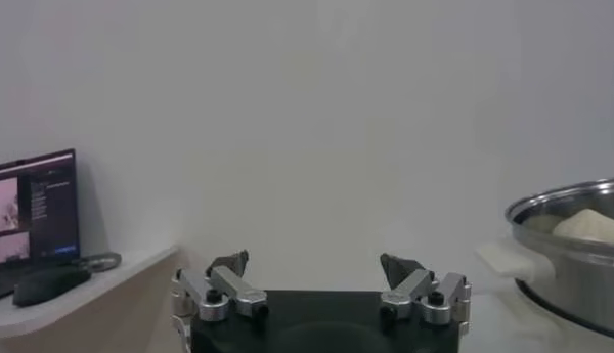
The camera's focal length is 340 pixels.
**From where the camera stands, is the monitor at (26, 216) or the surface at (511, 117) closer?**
surface at (511, 117)

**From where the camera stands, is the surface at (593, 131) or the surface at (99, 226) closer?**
surface at (593, 131)

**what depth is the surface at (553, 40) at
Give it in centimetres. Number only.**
63.9

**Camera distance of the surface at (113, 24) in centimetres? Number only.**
75.6

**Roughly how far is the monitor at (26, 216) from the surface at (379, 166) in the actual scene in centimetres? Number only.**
80.7

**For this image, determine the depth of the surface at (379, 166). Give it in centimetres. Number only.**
69.6

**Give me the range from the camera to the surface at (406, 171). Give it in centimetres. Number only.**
69.0

